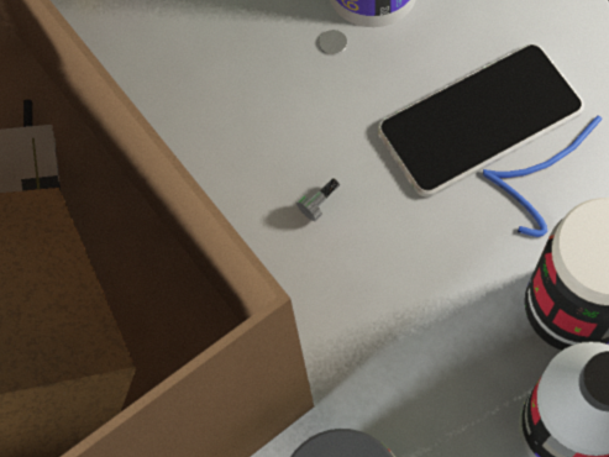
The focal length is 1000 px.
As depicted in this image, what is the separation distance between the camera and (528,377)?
65.1 cm

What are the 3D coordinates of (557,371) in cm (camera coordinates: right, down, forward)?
(14.2, 8.0, 55.2)

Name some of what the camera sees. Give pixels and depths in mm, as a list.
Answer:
- bolt (316, 200): 695 mm
- coin (332, 42): 758 mm
- bottle (584, 409): 531 mm

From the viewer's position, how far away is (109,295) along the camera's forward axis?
68.8cm

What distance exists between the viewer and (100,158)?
72.9 centimetres

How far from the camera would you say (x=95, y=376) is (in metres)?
0.52

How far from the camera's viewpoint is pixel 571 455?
1.857 ft

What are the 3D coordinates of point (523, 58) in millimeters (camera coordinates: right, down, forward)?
(164, -127, 736)

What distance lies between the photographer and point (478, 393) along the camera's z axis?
64.9cm

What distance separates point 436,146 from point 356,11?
0.12 m

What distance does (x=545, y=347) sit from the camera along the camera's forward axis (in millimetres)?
658

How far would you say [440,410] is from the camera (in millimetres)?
647

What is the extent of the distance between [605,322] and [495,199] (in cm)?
14.6
